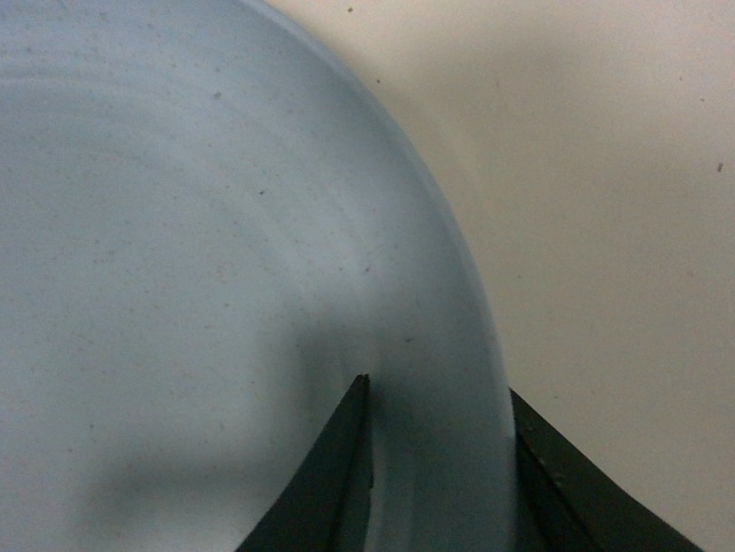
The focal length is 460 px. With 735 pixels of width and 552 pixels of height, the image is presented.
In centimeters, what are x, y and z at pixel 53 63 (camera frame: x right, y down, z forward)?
(-7.4, -5.1, 10.6)

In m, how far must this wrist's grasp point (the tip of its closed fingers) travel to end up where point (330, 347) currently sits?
0.018

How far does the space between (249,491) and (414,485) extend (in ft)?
0.116

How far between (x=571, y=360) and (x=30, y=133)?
14.1 cm

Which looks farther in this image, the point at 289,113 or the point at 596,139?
the point at 596,139

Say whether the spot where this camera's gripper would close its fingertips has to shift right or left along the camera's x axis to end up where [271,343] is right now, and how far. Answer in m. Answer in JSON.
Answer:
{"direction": "left", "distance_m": 0.030}

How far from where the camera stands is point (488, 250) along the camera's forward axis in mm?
115

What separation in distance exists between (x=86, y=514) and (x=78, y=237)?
61 mm

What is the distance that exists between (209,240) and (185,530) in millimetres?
61

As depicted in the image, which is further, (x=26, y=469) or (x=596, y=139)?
(x=596, y=139)

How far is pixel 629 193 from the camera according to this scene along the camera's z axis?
119 millimetres

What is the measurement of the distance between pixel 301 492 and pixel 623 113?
123 mm

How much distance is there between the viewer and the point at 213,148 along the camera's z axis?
0.348 ft

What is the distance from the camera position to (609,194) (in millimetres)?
119

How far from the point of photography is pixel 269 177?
4.11 inches

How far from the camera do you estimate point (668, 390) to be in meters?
0.111

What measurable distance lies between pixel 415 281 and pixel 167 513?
2.59 inches

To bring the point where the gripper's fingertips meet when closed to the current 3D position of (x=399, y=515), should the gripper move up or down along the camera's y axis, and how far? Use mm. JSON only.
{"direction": "down", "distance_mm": 27}

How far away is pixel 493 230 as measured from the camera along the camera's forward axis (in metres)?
0.116

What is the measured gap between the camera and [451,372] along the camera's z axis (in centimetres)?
9.1

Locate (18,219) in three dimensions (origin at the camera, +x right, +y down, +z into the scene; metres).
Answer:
(-0.082, -0.015, 0.106)

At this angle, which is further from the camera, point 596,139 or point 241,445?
point 596,139

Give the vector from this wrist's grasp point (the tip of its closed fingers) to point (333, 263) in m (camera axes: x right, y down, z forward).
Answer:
(-0.016, -0.026, 0.002)

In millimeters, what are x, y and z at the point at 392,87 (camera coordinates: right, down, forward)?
(6, -51, 121)

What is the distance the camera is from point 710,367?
0.113 m
